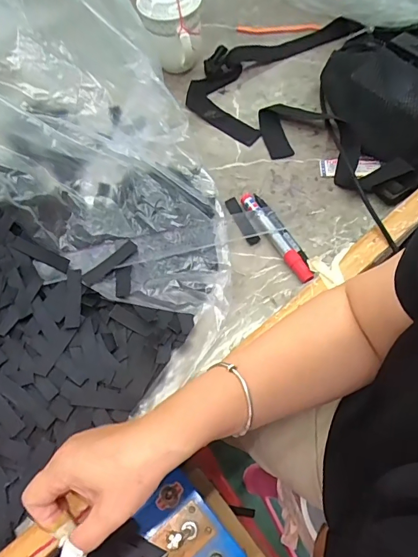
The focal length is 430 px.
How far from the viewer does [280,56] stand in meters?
0.68

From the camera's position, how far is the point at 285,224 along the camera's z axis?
0.51 m

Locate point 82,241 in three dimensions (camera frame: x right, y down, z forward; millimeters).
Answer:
(-145, -42, 495)

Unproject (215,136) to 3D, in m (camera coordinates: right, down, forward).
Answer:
(0.010, -0.195, 0.598)

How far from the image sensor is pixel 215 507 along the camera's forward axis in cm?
54.4

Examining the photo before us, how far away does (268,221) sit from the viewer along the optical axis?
0.51m

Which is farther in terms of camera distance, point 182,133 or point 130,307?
point 182,133

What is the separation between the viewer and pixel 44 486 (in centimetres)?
30.8

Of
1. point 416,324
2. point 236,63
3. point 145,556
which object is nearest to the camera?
point 416,324

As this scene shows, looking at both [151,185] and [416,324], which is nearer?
[416,324]

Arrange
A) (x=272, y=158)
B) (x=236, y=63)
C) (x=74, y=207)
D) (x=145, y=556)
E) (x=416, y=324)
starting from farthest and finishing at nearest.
(x=236, y=63), (x=272, y=158), (x=74, y=207), (x=145, y=556), (x=416, y=324)

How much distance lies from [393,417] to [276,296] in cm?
19.9

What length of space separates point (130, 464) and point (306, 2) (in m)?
0.72

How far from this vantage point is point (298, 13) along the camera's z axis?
728 mm

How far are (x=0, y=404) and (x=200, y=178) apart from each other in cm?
33.5

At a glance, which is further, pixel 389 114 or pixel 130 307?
pixel 389 114

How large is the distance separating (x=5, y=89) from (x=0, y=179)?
0.14 metres

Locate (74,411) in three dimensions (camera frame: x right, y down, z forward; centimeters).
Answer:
(-13.1, 13.0, 41.4)

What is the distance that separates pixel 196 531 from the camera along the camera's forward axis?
0.42m

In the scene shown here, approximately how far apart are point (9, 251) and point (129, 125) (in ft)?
0.73

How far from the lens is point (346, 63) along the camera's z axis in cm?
59.3

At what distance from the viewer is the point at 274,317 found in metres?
0.44

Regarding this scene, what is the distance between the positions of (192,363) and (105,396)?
0.09 meters
